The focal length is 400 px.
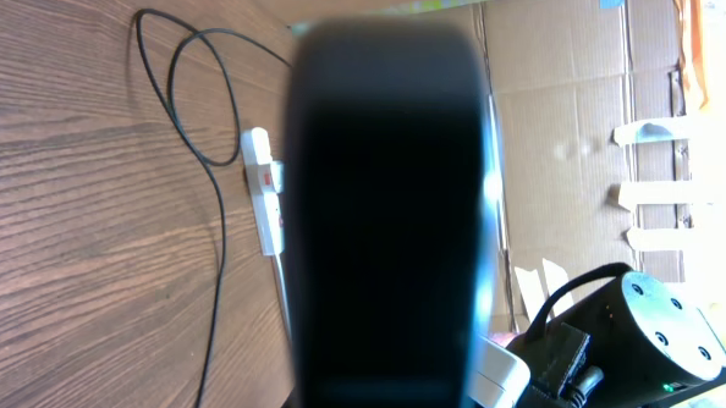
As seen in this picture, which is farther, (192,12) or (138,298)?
(192,12)

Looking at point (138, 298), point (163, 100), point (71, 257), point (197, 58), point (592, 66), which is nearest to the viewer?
point (71, 257)

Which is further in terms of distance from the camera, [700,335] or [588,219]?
[588,219]

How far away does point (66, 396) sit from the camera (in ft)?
0.981

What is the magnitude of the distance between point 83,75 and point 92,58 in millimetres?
22

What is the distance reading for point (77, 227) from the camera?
32.7 cm

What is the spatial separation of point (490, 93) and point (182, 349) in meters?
0.819

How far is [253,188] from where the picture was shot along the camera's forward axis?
2.049ft

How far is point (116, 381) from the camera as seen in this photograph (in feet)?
1.127

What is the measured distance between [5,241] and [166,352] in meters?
0.188

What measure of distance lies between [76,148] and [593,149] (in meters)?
0.969

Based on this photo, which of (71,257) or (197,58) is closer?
(71,257)

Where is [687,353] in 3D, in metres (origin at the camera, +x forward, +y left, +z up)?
(0.172, -0.146, -0.067)

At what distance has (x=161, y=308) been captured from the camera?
40.9 centimetres

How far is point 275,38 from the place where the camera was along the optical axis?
2.726 feet

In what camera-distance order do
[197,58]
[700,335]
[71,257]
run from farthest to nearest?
[197,58] → [71,257] → [700,335]

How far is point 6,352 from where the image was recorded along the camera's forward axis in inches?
10.44

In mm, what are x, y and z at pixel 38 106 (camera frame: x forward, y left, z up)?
(309, 250, 75)

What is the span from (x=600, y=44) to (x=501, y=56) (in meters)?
0.215

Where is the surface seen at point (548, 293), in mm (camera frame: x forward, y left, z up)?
(973, -462, -224)

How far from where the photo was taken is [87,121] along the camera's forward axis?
35.1 centimetres

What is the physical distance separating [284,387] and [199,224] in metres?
0.329

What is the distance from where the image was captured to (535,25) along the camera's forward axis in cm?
89.4
